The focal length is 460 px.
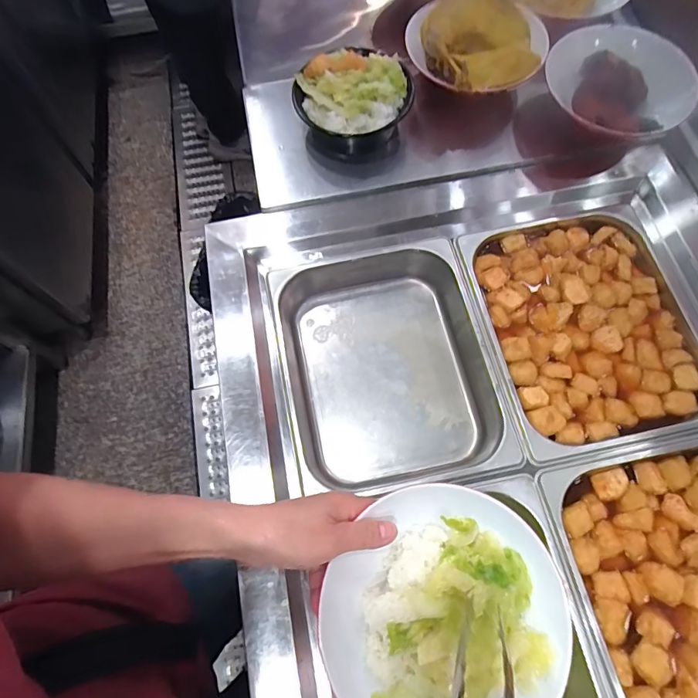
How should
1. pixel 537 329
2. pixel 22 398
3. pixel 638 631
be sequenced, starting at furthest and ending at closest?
pixel 22 398 > pixel 537 329 > pixel 638 631

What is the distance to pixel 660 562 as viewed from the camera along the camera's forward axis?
0.497 m

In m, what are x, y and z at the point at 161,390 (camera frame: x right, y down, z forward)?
(-0.558, 0.123, 1.362)

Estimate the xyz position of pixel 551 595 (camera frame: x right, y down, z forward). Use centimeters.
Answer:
(16.8, 20.5, 37.9)

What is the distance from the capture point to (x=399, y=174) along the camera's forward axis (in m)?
0.648

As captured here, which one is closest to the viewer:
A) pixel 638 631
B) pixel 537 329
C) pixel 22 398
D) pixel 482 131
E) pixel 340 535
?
pixel 340 535

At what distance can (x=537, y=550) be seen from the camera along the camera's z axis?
1.283 ft

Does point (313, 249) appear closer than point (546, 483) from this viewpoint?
No

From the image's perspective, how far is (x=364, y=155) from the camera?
0.666 m

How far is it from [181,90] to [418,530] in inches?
71.93

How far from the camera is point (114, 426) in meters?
1.338

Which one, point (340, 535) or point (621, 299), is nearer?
point (340, 535)

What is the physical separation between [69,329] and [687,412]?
1469 mm

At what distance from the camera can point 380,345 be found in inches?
25.43

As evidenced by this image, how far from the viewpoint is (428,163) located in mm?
661

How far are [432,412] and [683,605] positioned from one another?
1.077ft

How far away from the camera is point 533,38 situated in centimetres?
61.6

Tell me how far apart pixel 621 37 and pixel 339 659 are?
799mm

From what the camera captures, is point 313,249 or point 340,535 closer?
point 340,535

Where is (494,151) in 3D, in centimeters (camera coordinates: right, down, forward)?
(21.0, -28.5, 66.1)

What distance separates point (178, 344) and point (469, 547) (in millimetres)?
1205

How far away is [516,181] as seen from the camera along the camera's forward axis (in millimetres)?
646

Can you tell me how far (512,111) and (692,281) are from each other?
0.338m
